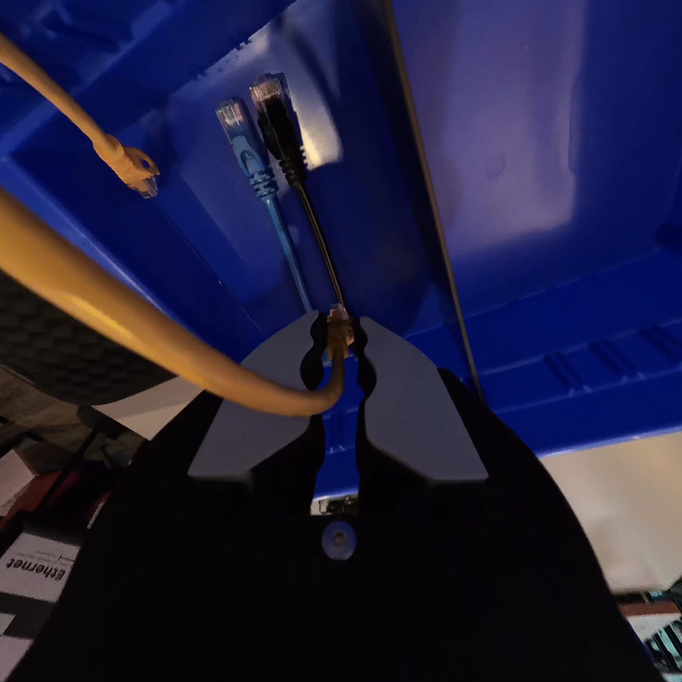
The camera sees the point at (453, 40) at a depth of 0.119 m.
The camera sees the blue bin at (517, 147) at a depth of 0.143 m.
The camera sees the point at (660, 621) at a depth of 1.027 m.
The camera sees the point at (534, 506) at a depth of 0.058 m.
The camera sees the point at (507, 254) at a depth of 0.179 m.
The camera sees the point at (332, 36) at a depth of 0.119 m.
